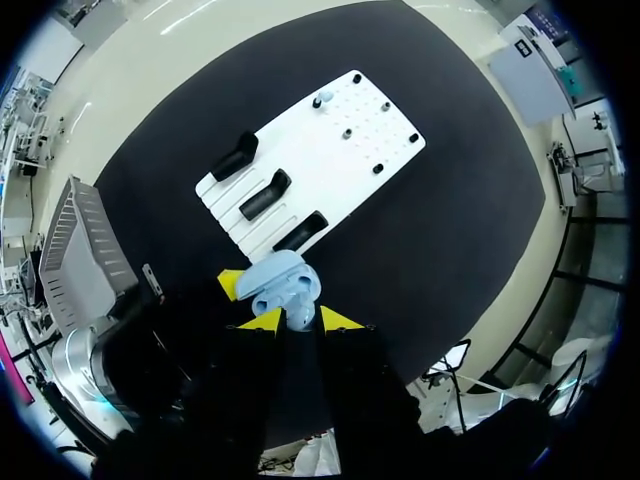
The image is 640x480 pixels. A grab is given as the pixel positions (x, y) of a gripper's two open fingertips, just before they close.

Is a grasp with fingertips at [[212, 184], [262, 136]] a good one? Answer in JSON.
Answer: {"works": true}

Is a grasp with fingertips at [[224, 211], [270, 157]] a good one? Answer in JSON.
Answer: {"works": false, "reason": "slips"}

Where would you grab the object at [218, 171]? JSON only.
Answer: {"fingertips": [[227, 150], [251, 174]]}

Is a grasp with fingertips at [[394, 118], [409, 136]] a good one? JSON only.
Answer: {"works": false, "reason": "finger_hits_object"}

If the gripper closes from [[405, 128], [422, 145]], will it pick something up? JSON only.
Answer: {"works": true}

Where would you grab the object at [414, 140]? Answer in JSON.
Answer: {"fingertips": [[406, 129], [420, 147]]}

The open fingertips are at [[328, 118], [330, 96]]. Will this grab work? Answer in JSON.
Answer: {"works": true}

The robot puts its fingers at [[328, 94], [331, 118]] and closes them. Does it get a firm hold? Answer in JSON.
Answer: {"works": true}

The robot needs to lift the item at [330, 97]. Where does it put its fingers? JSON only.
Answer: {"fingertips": [[316, 121], [328, 90]]}

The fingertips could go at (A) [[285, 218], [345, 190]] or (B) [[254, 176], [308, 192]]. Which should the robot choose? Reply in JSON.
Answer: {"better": "B", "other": "misses"}

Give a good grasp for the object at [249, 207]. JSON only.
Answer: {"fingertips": [[237, 219], [296, 173]]}

